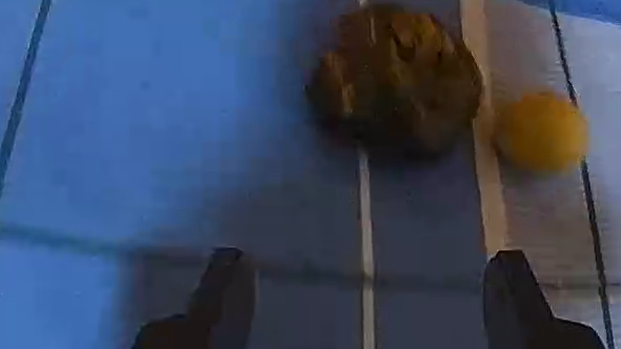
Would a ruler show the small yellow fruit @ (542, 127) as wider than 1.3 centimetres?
yes

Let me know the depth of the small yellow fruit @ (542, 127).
18 centimetres

